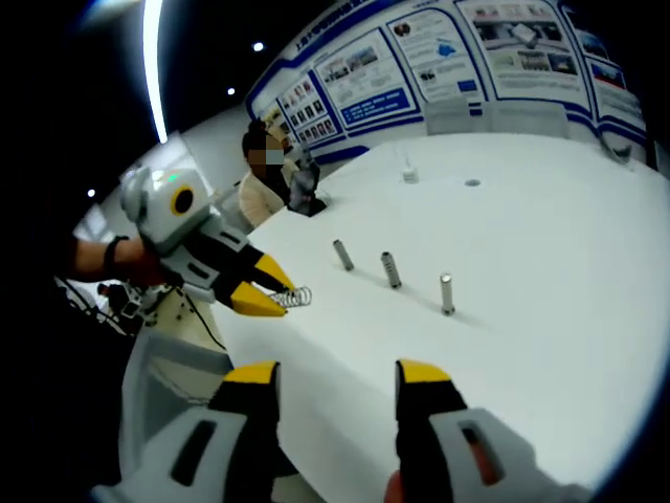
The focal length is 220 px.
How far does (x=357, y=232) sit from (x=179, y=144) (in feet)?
15.449

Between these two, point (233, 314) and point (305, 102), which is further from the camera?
point (305, 102)

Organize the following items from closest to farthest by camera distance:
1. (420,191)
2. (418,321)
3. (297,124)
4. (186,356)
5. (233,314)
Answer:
(418,321) < (186,356) < (233,314) < (420,191) < (297,124)

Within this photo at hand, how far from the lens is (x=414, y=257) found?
13.01 inches

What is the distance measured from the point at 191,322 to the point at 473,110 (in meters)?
3.711

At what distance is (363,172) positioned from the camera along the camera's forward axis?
2.622ft

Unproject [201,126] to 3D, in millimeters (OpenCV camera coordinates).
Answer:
(-2801, -2726, 3241)

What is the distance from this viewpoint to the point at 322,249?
46.8cm

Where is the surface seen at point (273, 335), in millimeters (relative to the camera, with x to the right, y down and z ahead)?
(-103, 121, 326)

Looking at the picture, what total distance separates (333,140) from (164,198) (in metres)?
3.278

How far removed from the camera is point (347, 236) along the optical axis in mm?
467

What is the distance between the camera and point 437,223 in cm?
36.9

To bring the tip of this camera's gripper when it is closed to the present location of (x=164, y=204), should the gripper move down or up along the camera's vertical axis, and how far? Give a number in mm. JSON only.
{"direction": "up", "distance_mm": 107}

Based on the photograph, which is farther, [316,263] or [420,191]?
[420,191]

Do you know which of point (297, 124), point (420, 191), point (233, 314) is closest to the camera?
point (233, 314)

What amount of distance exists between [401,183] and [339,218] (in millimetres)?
202

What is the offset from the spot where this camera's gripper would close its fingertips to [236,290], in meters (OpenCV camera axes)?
(-0.091, -0.035, 0.045)

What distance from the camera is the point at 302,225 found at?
0.627m

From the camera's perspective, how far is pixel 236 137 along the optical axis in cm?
376.5

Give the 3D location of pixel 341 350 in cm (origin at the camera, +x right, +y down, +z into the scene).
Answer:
(0.4, 11.3, 25.6)

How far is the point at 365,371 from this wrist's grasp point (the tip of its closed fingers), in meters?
0.117

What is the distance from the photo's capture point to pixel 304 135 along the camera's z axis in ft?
10.593

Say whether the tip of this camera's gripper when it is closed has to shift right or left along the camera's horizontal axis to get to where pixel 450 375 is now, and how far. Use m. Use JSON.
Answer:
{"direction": "right", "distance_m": 0.107}

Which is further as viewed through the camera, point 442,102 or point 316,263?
point 442,102

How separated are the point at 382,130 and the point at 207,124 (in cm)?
360.1

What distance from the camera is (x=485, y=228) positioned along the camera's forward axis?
0.303 m

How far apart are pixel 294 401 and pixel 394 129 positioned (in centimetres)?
266.3
